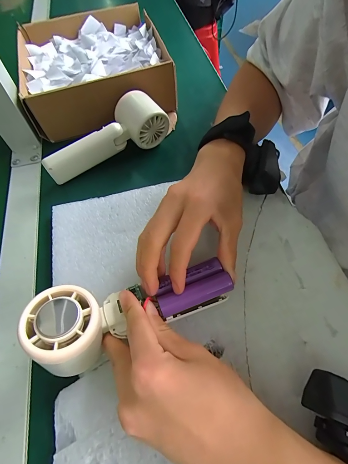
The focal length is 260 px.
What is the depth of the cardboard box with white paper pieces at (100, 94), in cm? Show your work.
Edge pixels: (18, 95), (173, 60)
Actual span ≈ 24.8 cm
Span in the image = √((173 − 18)² + (95 − 60)²) = 159 px
Distance = focal length × actual span ÷ span in the image = 260 × 24.8 ÷ 159 = 40.6 cm
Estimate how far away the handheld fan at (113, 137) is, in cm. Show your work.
Edge pixels: (58, 184), (158, 105)
Actual span ≈ 16.3 cm
Span in the image = √((158 − 58)² + (184 − 105)²) = 127 px
Distance = focal length × actual span ÷ span in the image = 260 × 16.3 ÷ 127 = 33.4 cm
